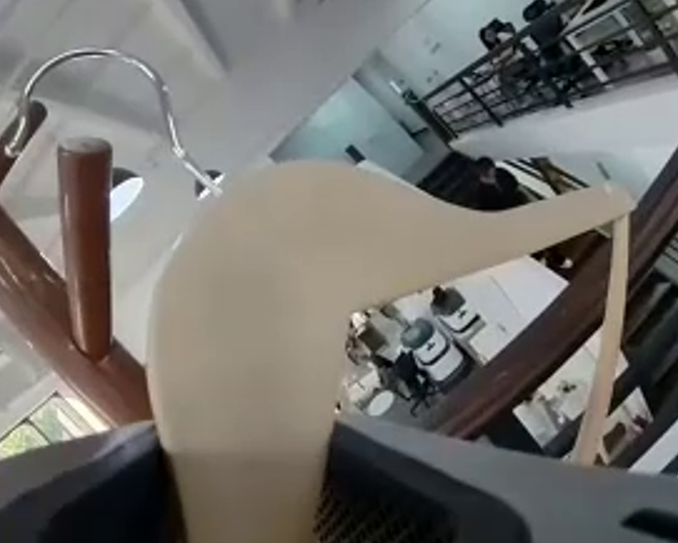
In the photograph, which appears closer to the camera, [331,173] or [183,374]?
[183,374]

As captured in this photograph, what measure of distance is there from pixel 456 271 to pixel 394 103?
6.945 metres

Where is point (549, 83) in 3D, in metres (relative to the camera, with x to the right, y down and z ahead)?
(2.603, -2.125, 4.163)

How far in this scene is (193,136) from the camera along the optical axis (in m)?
5.386

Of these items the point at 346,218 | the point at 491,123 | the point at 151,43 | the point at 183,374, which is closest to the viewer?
the point at 183,374

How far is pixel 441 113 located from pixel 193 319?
7.155 meters

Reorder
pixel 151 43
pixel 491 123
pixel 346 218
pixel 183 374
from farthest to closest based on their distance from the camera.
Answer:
pixel 491 123 → pixel 151 43 → pixel 346 218 → pixel 183 374

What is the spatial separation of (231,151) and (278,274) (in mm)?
6086

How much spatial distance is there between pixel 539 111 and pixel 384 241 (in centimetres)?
557.8

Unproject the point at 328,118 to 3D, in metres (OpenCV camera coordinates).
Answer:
(-0.096, -2.550, 6.117)

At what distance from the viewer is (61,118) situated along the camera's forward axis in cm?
316.2

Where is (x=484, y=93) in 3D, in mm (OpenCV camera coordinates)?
(2201, -2496, 5242)

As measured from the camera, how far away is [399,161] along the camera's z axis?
21.534 ft

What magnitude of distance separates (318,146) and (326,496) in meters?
6.438

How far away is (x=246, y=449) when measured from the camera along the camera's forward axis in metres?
0.086

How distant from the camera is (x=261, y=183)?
0.317 ft

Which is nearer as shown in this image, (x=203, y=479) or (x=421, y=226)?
(x=203, y=479)

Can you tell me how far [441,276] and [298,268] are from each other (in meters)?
0.044

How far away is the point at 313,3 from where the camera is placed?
211.80 inches

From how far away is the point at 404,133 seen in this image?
6.497m

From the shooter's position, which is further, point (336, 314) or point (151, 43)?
point (151, 43)

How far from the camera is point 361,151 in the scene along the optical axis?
20.869 feet

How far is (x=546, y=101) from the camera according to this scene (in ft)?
14.449
